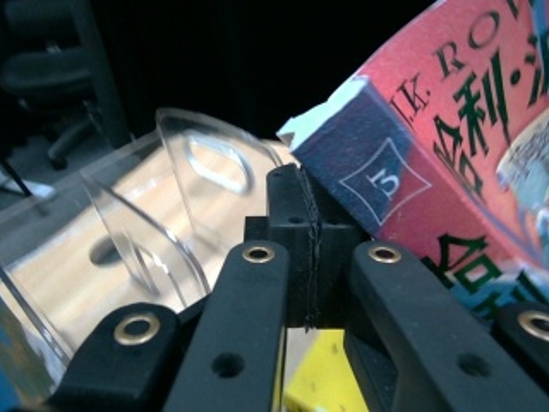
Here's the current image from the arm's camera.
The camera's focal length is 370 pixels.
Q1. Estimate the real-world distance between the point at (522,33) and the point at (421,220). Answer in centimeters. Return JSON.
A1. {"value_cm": 7.3}

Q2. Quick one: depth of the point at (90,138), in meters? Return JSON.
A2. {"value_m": 2.004}

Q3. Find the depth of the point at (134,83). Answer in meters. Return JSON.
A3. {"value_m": 1.345}

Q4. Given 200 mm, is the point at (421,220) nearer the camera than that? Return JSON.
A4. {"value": true}

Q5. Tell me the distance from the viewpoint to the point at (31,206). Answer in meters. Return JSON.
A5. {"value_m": 0.271}

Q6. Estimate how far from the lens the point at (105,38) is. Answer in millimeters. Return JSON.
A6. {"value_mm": 1214}

